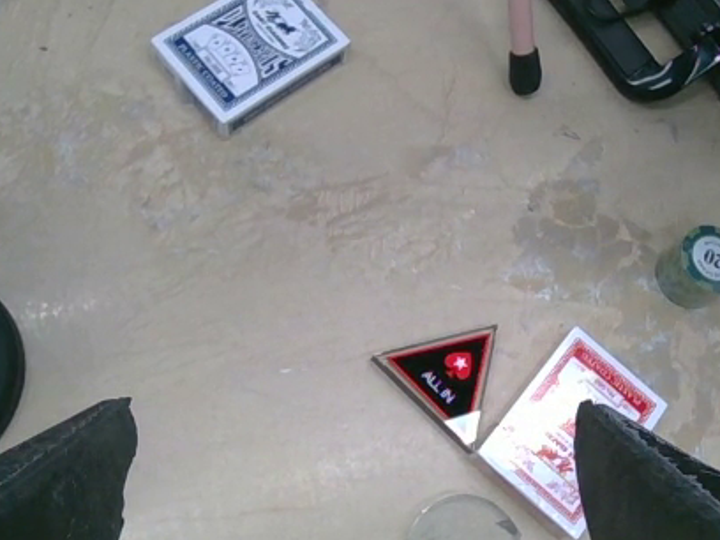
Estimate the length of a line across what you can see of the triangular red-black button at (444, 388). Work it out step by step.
Actual span ≈ 5.3 cm
Opposite edges: (433, 341), (457, 441)
Apparent span = √((457 - 433)² + (441 - 341)²) = 103 px
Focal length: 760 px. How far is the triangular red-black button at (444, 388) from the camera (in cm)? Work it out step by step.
Distance from the camera = focal length × actual span / apparent span = 760 × 5.3 / 103 = 39.1 cm
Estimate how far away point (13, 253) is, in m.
0.38
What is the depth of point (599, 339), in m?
0.43
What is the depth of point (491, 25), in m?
0.48
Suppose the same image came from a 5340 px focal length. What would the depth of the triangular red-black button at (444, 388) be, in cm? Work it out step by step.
Distance from the camera = focal length × actual span / apparent span = 5340 × 5.3 / 103 = 274.8 cm
